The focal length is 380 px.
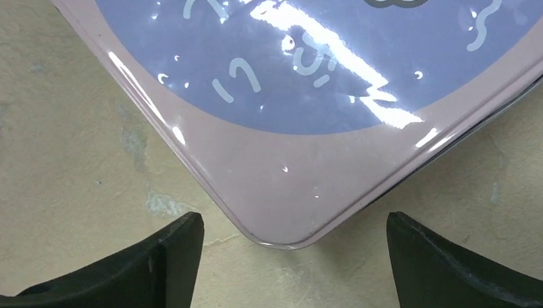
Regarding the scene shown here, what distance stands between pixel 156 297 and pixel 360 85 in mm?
84

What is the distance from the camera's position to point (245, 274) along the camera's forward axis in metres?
0.188

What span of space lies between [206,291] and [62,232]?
0.094m

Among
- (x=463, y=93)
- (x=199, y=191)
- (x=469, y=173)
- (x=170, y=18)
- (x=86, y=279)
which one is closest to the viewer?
(x=86, y=279)

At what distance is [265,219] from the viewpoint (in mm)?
125

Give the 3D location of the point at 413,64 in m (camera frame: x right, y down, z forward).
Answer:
(0.042, -0.026, 0.109)

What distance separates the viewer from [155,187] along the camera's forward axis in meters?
0.203

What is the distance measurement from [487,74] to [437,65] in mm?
14

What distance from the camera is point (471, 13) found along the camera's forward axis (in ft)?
0.342

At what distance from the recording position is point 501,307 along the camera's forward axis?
0.061 metres

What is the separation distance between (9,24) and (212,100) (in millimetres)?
173

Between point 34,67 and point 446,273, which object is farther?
point 34,67

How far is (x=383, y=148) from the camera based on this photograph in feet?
0.366

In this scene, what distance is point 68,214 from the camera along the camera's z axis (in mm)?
220

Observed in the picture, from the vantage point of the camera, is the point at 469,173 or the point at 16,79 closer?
the point at 469,173

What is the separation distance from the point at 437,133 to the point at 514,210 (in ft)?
0.254

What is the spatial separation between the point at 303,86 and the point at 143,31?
59mm

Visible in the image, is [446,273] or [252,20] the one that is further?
[252,20]

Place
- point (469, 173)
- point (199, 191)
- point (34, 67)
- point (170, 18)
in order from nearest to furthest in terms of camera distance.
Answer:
point (170, 18) → point (469, 173) → point (199, 191) → point (34, 67)

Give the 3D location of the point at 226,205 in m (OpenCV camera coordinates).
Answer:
(-0.015, 0.018, 0.129)

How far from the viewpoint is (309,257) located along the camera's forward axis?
0.586ft

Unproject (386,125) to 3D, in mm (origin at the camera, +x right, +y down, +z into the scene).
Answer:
(35, -9, 111)

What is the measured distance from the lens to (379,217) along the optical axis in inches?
6.64
